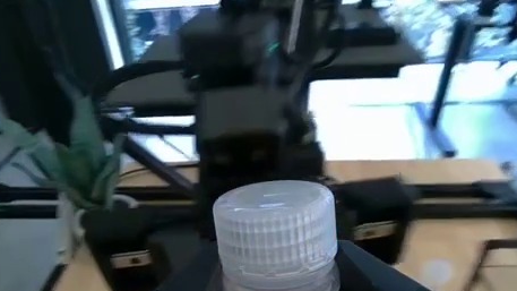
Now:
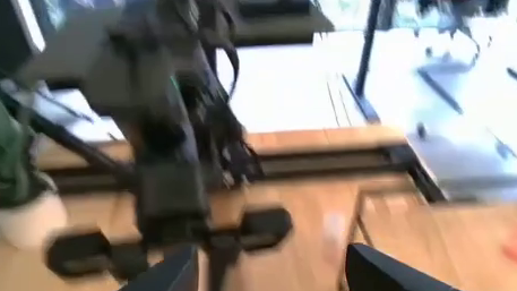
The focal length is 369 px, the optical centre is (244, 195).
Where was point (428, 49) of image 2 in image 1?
[511, 78]
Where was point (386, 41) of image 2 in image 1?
[466, 71]
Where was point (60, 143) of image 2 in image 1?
[144, 165]
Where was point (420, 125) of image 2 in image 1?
[505, 162]
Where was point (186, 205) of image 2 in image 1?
hidden
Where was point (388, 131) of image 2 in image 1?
[488, 170]
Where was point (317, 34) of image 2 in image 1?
[406, 64]
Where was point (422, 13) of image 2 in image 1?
[509, 42]
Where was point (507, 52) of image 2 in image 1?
out of view
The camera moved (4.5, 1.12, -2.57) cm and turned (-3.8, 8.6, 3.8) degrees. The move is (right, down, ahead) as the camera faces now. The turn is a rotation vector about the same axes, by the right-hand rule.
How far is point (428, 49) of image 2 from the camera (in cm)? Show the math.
Same point in image 1: (511, 78)
Lens distortion: small
Without the rotation = (511, 78) rotated by (3.8, -8.6, -3.8) degrees = (431, 47)
Disparity in x = 431 - 428 = 3 px, too small to triangulate
Estimated depth ≈ 317.4 cm
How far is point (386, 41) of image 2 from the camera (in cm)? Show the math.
Same point in image 1: (466, 71)
Lens distortion: small
Without the rotation = (466, 71) rotated by (3.8, -8.6, -3.8) degrees = (392, 41)
Disparity in x = 392 - 386 = 6 px, too small to triangulate
Estimated depth ≈ 329.7 cm
